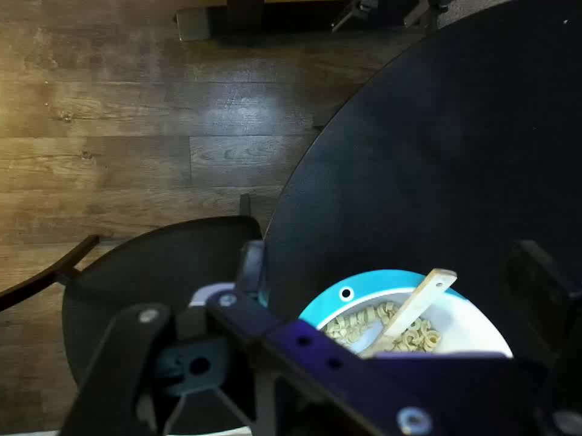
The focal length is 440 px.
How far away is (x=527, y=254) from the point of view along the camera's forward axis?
0.473 ft

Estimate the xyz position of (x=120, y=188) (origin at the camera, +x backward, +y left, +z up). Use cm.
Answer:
(-146.6, 55.1, 9.5)

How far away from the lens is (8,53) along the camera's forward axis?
4.502ft

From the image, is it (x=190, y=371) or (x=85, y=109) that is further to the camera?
(x=85, y=109)

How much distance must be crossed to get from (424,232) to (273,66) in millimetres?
986

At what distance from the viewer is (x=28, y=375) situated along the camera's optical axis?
156.6 centimetres

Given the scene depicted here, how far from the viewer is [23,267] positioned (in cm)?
148.9

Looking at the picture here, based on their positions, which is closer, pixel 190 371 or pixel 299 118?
pixel 190 371

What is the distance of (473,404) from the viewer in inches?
3.25

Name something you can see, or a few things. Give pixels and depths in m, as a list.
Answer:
- spoon (413, 309): 0.480 m

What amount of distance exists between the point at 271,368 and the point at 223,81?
1432mm

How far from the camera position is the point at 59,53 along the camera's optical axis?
1380 millimetres

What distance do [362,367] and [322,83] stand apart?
1.446 metres

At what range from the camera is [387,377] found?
7.9 cm

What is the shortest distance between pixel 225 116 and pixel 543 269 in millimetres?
1390

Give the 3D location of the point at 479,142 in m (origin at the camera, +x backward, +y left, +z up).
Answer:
(-0.603, -0.259, 0.104)

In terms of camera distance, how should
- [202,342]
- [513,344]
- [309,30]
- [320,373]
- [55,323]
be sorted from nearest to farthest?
[320,373], [202,342], [513,344], [309,30], [55,323]

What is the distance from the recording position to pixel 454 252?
2.054ft
